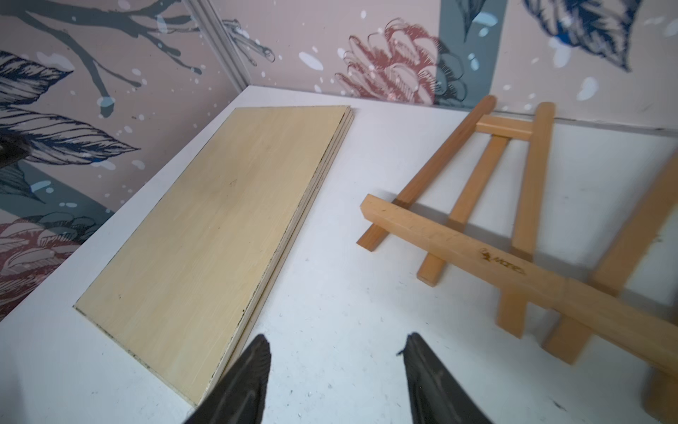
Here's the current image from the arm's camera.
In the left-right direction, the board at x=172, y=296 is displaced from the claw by two hundred thirty millimetres left.
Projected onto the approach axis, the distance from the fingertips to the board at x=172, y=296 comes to one hundred eighty millimetres.
